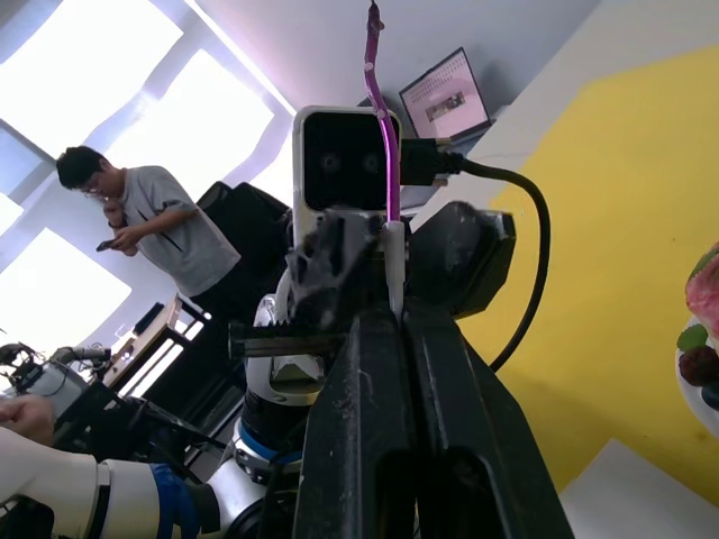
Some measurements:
1. What's the length of the vector from the surface at x=294, y=179 to the surface at x=411, y=300? (in centimetres) Leave out the unit.
11.0
2. How far is the surface at x=680, y=370 located from the surface at x=592, y=440? (in centimetres) Leave out the unit.
6.0
3. camera to the surface at x=411, y=300 distance pls
(in centimetres) Leave out the unit.
9.1
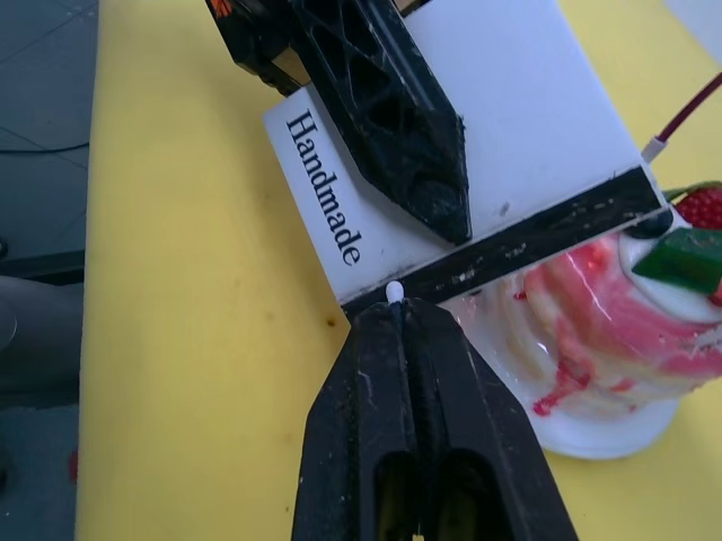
4. What's the length of the vector from the surface at x=595, y=367 to the surface at x=166, y=111? (in centimetres) Leave out the unit.
22.4
5. How far is the surface at x=359, y=304 located from the surface at x=463, y=85? (in centimetres) Leave out the unit.
6.3
6. camera to the surface at x=359, y=304 distance pls
(in centimetres) Leave out the unit.
12.5
